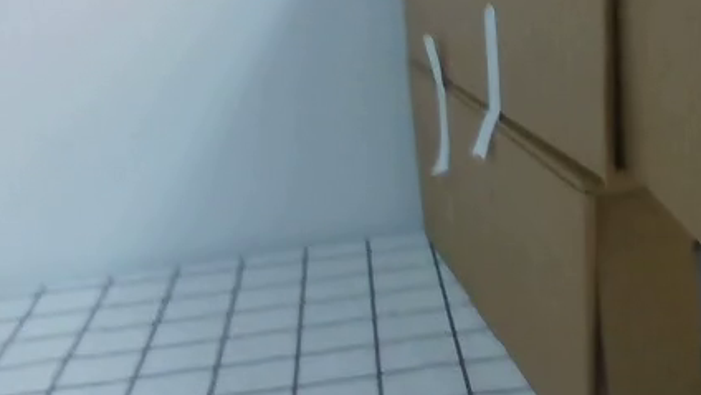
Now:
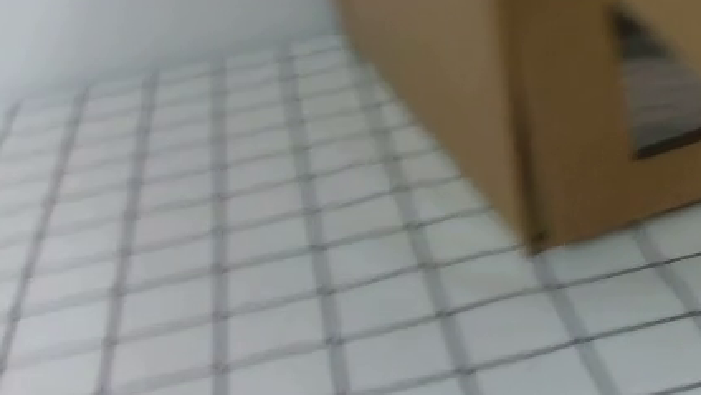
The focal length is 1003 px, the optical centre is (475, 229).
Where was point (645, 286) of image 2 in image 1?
out of view
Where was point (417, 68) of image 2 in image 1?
[496, 278]
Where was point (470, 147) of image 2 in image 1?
[542, 362]
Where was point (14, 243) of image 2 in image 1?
out of view
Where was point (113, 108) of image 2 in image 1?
[203, 288]
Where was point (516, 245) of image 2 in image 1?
out of view
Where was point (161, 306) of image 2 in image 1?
out of view
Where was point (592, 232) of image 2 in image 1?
out of view
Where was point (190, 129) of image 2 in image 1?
[274, 316]
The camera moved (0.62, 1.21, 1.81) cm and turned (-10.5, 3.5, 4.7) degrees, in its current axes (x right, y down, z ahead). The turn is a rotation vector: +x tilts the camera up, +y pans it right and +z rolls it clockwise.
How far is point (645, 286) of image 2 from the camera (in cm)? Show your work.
Match in image 1: out of view, so can't triangulate
Depth ~ 42.6 cm
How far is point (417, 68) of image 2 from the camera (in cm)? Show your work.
Match in image 1: (496, 278)
Lens distortion: small
Corrected for the turn = (496, 278) rotated by (10.5, -3.5, -4.7) degrees = (431, 94)
Disparity in y = 94 - 68 = 26 px
Pixels from centre = 94 - 229 = -135 px
Depth = (focal length * move down - pixels from centre * move ahead) / disparity = (1003 * 1.21 - (-135) * 1.81) / 26 = (1213.63 - (-244.35)) / 26 = 1457.98 / 26 = 56.1 cm
